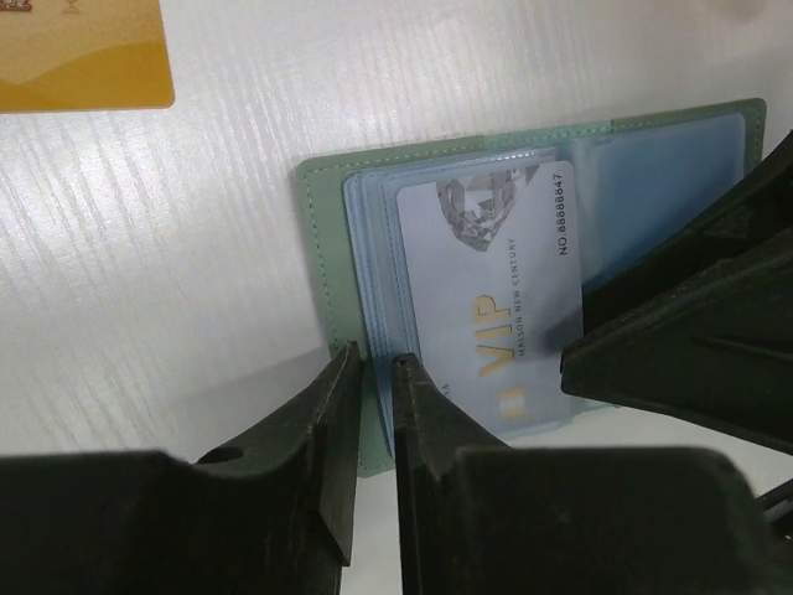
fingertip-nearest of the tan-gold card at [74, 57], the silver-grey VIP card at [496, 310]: the silver-grey VIP card
